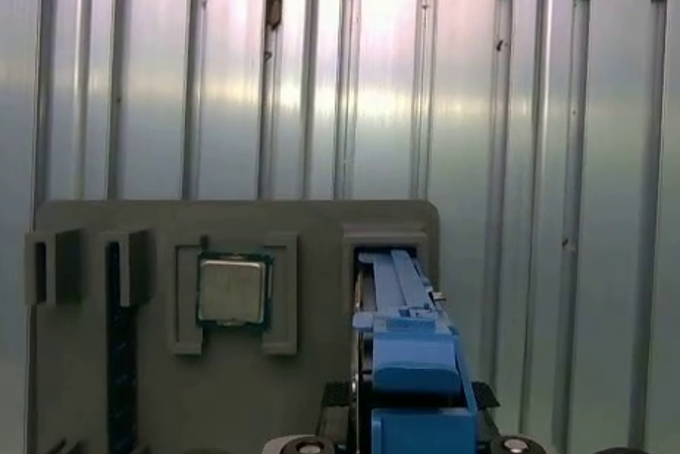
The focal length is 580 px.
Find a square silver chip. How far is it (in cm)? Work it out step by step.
Pixel: (231, 284)
Edge pixels: (198, 290), (267, 293)
Apparent span = √((267 - 198)² + (293 - 290)²) = 69 px
Actual span ≈ 3.4 cm
Depth = focal length × actual span / apparent span = 580 × 3.4 / 69 = 28.6 cm
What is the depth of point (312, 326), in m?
0.294
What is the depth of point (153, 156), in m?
0.305
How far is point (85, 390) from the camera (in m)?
0.299
